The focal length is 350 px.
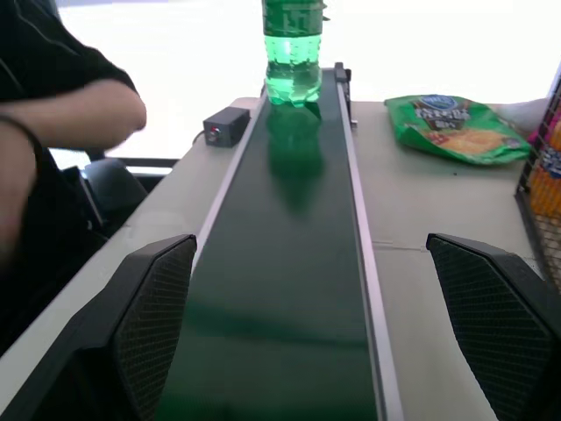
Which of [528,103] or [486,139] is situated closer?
[486,139]

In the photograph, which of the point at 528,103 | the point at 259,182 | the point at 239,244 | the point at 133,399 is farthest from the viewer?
the point at 528,103

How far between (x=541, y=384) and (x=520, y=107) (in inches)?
21.66

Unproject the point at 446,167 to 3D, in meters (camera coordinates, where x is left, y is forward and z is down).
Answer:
(-0.197, 0.407, -0.053)

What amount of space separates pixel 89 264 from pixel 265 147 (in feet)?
0.596

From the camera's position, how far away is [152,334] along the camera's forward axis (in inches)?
2.71

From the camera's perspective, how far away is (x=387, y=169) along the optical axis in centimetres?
40.3

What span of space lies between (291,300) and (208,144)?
0.375 metres

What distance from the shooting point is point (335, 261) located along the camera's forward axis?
169mm

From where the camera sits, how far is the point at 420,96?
0.522 meters

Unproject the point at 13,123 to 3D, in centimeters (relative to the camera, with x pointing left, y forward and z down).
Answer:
(26.0, 33.5, -8.7)

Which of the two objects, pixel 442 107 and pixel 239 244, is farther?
pixel 442 107

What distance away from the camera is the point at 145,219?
13.56 inches

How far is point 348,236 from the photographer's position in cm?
18.4

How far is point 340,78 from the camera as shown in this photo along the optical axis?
1.491ft

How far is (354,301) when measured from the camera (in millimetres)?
150

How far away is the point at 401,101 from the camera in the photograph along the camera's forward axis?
513 mm

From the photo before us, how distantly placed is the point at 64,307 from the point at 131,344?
24.4 centimetres

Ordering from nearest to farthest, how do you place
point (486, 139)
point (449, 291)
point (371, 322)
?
point (449, 291), point (371, 322), point (486, 139)

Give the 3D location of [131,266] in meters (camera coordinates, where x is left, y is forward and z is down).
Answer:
(0.031, 0.073, 0.011)

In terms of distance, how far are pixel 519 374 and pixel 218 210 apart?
0.560 feet

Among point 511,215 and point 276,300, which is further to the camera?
point 511,215

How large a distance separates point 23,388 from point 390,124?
1.747 ft
